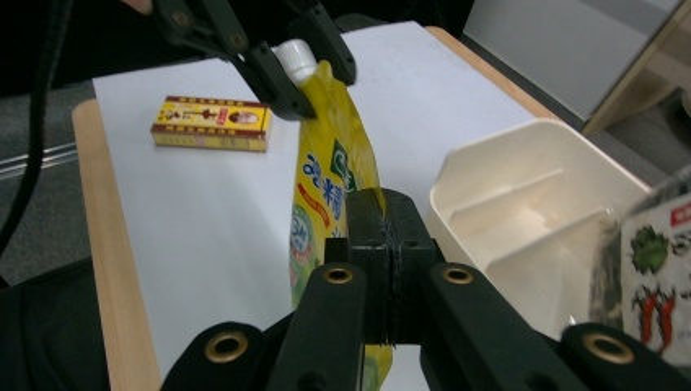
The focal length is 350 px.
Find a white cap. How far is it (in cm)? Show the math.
Location: (294, 52)
Endpoints: (287, 42), (307, 76)
Size in the image = √((307 - 287)² + (76 - 42)²) = 39 px
Physical size ≈ 1.9 cm
Distance from the camera = focal length × physical size / size in the image = 350 × 1.9 / 39 = 17.1 cm
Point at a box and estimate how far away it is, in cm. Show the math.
Location: (199, 123)
Endpoints: (158, 119), (268, 127)
Size in the image = √((268 - 158)² + (127 - 119)²) = 110 px
Physical size ≈ 11.8 cm
Distance from the camera = focal length × physical size / size in the image = 350 × 11.8 / 110 = 37.5 cm
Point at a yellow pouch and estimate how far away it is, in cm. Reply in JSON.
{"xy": [336, 165], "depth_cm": 16.4}
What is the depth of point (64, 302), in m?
0.380
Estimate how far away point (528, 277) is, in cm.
31.7
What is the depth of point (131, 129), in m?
0.397
